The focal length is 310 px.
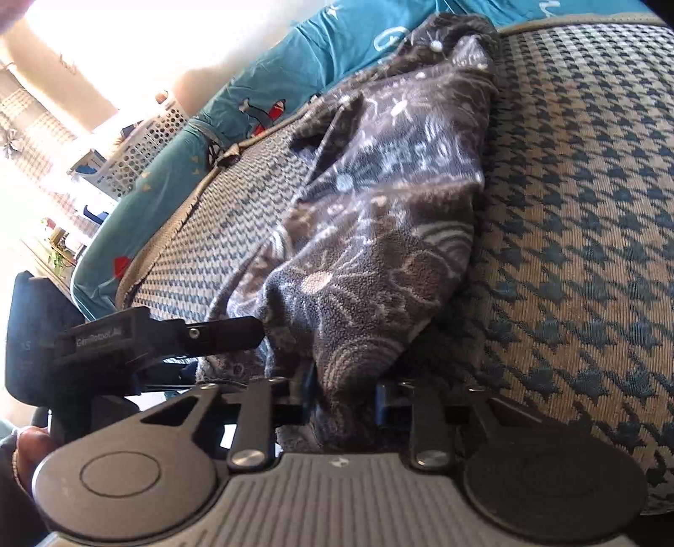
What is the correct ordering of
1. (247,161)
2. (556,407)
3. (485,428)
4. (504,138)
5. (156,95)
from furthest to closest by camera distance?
(156,95)
(247,161)
(504,138)
(556,407)
(485,428)

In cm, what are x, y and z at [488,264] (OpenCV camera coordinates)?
(8.4, -1.6, 16.2)

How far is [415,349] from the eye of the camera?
0.535 feet

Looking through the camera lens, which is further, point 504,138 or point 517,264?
point 504,138

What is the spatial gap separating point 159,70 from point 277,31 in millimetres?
486

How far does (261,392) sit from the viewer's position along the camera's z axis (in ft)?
0.28

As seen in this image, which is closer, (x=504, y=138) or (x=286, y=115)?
(x=504, y=138)

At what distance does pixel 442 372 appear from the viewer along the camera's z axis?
146 mm

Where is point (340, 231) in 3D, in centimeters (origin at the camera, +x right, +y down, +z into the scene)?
(0.1, -3.4, 17.3)

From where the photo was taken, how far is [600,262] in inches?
4.62

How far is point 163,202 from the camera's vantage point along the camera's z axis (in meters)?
0.68

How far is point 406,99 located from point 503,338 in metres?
0.20

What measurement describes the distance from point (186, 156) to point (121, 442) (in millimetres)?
856

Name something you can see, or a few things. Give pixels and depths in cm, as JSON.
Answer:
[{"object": "mattress", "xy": [590, 210], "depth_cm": 13.3}, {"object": "white perforated laundry basket", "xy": [143, 147], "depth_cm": 69.3}]

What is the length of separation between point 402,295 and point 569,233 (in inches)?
4.05

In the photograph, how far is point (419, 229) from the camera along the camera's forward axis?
0.16 m

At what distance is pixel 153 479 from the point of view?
4.4 cm

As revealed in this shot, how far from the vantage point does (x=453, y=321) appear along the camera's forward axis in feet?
0.52
